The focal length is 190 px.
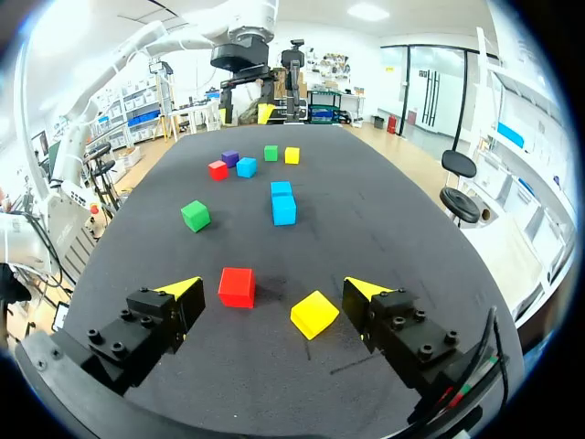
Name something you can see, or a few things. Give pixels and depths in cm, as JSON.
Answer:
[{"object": "red cube", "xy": [237, 287], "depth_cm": 16.5}]

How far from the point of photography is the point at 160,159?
504 mm

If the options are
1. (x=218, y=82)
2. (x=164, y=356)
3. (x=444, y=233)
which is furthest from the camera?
(x=218, y=82)

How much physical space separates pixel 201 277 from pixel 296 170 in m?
0.294

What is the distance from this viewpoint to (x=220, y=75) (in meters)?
3.180

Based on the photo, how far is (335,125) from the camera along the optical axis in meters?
0.760

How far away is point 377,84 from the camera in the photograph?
12.143 ft

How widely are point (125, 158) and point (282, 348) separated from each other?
344.0 centimetres

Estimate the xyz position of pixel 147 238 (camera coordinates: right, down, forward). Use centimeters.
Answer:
(-20.7, 4.0, 25.0)

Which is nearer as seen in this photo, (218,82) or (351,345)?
(351,345)

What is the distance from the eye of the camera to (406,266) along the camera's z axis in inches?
8.23

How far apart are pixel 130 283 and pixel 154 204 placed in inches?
7.09

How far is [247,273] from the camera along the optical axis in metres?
0.177

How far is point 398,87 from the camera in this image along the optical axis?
3246mm

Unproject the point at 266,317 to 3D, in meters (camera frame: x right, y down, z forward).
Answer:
(-0.013, 0.103, 0.170)

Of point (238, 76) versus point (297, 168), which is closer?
point (238, 76)

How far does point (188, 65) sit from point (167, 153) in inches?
161.84

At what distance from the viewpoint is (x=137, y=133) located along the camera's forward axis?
3413 millimetres
